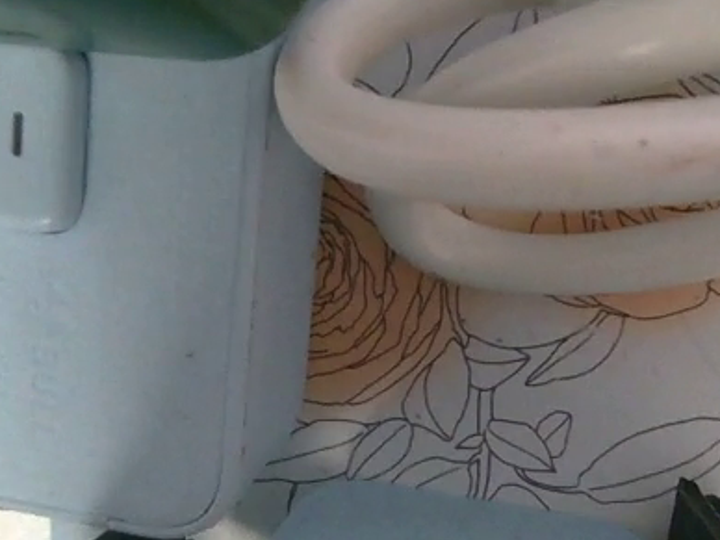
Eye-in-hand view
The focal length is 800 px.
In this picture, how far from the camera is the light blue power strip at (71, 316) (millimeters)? 79 mm
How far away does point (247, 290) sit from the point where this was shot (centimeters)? 7.5 cm
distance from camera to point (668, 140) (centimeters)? 5.2 cm
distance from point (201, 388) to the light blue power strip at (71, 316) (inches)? 0.6 in
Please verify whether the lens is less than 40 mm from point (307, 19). no
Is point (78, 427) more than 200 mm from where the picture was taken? no
